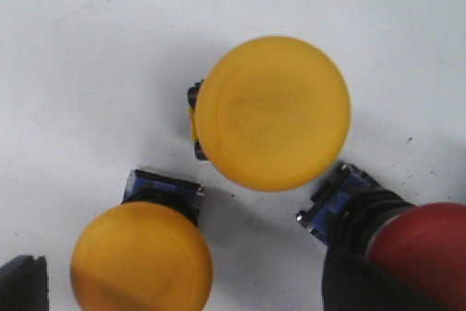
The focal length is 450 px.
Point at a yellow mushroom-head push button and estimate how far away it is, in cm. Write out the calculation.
Location: (271, 107)
Edges: (192, 123), (349, 104)
Size in pixels = sqrt((349 - 192)**2 + (123 - 104)**2) = 158 px
Actual size ~ 3.9 cm
Depth = focal length * actual size / size in pixels = 450 * 3.9 / 158 = 11.1 cm
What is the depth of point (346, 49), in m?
0.183
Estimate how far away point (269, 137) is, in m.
0.113
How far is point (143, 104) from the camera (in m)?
0.188
